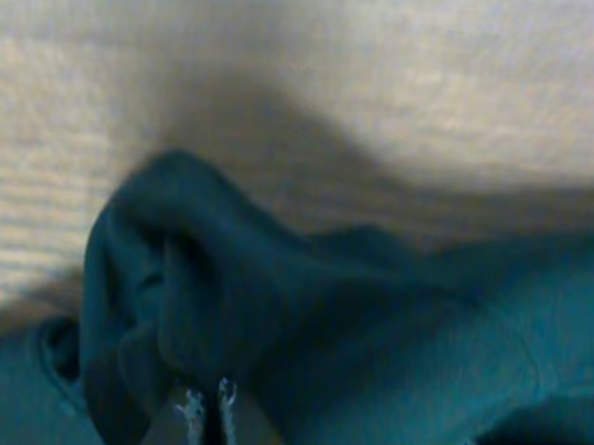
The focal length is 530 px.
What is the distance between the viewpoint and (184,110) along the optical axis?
260mm

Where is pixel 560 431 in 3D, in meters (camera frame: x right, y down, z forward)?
(0.124, 0.100, 0.272)

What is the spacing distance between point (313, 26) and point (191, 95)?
0.243 feet

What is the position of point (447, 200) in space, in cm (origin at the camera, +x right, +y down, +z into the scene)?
(7.4, -1.1, 27.9)

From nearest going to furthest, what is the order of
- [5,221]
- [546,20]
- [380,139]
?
[5,221] → [380,139] → [546,20]

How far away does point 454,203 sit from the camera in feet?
0.92

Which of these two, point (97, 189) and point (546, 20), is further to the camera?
point (546, 20)

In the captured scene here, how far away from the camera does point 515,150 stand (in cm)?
28.8

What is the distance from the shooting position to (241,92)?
0.27 meters

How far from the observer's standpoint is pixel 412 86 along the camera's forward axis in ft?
0.93

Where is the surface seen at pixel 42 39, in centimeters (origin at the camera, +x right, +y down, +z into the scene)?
(-13.0, -9.4, 25.1)

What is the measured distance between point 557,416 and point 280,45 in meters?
0.23

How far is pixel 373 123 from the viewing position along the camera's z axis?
27.6cm

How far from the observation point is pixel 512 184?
28.6cm

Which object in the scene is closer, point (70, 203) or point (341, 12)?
point (70, 203)

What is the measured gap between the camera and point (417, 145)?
10.99 inches

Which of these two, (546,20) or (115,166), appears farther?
(546,20)

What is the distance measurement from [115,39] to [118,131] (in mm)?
49

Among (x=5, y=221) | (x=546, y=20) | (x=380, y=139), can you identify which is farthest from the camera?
(x=546, y=20)

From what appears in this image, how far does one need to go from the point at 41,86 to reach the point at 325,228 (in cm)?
16.1

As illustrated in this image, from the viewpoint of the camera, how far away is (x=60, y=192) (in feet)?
0.80

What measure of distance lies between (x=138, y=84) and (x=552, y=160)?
0.22 metres
